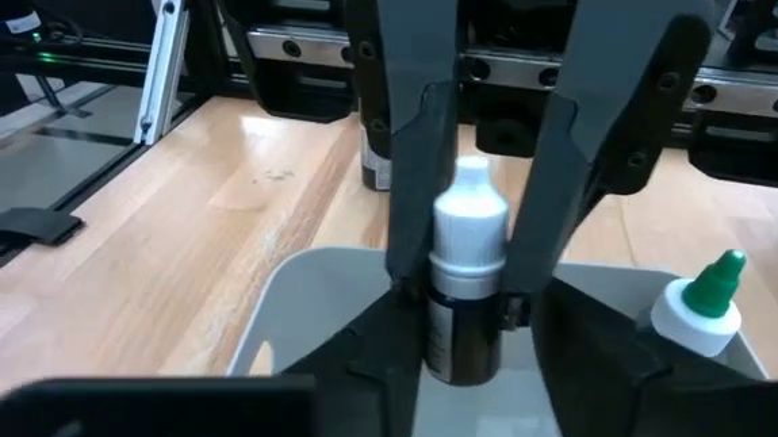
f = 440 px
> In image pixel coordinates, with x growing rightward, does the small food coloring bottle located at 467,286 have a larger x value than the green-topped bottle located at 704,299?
no
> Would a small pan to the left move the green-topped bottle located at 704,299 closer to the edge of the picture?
yes
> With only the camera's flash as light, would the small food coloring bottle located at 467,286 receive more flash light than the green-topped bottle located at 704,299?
yes
